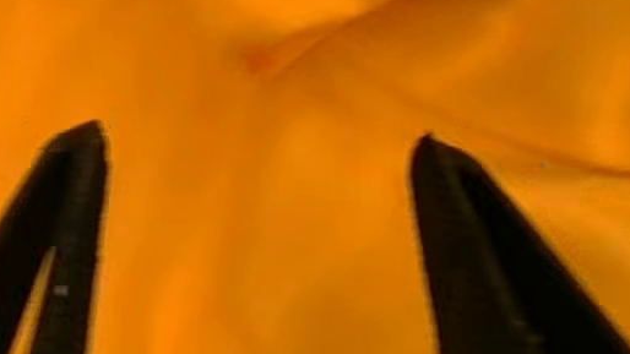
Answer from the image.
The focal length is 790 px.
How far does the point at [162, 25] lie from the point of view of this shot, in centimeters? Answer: 16.5 cm, roughly.
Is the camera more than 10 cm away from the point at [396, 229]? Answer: Yep.
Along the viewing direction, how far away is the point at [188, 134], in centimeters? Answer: 16.5 cm.
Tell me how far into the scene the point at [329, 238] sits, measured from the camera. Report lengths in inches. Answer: I'd say 6.2 in.
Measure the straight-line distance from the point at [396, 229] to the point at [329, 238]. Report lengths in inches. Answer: Around 0.5 in.
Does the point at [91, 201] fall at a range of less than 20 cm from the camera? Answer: Yep.
